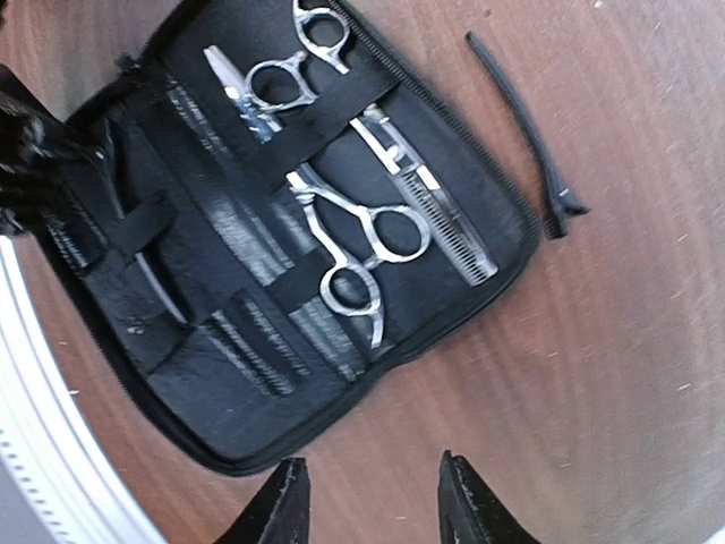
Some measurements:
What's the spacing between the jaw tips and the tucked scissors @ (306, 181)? 0.126 m
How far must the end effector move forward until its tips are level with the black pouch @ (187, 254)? 0.099 m
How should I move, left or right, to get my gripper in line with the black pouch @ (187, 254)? left
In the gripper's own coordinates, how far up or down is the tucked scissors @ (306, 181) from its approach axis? up 0.055 m
